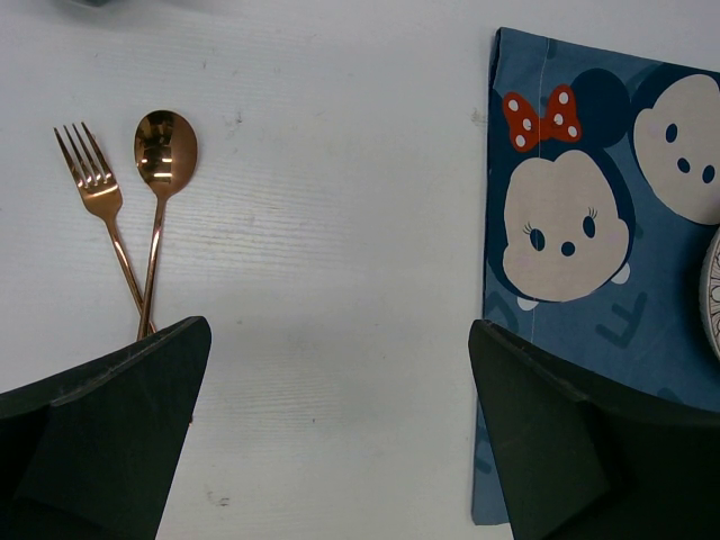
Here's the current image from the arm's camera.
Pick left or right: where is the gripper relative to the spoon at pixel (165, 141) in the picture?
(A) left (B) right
B
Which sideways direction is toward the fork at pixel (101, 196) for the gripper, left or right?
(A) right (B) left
B
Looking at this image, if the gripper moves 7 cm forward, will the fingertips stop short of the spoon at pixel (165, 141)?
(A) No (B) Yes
B
